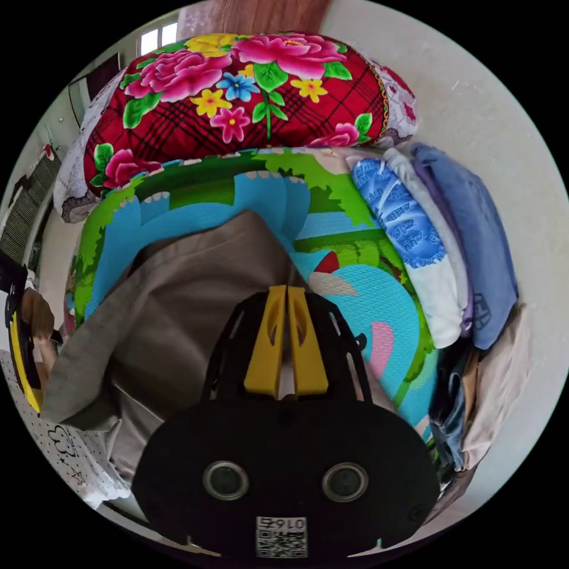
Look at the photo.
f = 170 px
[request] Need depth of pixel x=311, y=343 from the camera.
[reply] Around 7.7 centimeters
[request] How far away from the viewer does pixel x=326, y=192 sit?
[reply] Around 30.3 centimeters
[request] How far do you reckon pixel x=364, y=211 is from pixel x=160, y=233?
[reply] Around 39.1 centimeters
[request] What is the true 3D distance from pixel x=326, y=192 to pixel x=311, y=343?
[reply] Around 32.5 centimeters
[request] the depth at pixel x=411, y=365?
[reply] Around 24.3 centimeters
